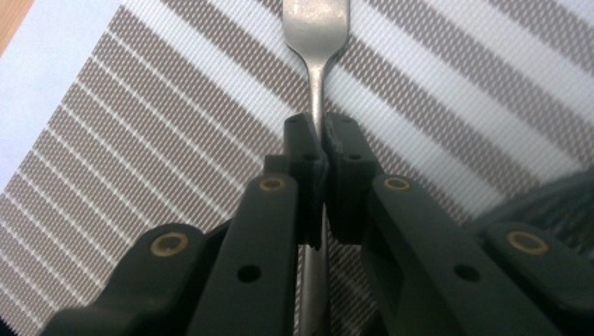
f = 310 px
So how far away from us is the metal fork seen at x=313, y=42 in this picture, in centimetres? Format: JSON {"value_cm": 9.8}
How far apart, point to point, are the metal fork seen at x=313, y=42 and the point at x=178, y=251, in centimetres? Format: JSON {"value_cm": 7.4}
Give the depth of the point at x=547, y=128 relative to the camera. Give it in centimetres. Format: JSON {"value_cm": 9.8}
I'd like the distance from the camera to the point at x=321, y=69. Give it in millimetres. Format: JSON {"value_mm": 101}
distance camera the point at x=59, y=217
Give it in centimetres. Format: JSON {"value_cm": 13.3}
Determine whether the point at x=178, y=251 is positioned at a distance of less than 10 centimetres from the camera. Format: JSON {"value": true}
